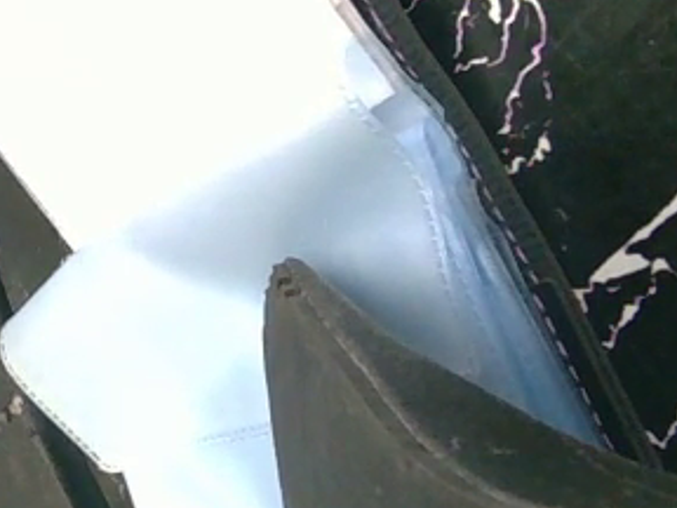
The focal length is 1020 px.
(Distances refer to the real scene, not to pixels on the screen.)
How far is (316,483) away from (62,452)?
0.164m

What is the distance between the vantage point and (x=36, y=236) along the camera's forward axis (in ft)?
0.774

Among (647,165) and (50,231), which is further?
(50,231)

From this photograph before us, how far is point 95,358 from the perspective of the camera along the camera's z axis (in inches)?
7.04

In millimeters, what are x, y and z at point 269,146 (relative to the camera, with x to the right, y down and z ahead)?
(-10, -16, 150)

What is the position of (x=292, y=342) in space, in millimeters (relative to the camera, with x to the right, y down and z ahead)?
(-6, 11, 129)

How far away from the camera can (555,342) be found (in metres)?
0.138

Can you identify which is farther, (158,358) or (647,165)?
(158,358)

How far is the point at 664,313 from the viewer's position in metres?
0.129

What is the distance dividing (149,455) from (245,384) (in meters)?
0.029

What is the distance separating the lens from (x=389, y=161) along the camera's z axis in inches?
5.41

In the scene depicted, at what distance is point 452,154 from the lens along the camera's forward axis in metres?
0.135

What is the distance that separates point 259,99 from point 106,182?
42 millimetres

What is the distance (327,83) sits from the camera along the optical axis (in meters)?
0.140

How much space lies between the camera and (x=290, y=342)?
131 millimetres

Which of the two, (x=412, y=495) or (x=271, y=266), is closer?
(x=412, y=495)

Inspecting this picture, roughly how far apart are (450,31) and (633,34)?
0.081ft

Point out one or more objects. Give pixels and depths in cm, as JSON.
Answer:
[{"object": "card holder", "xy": [158, 41], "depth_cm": 15.8}]
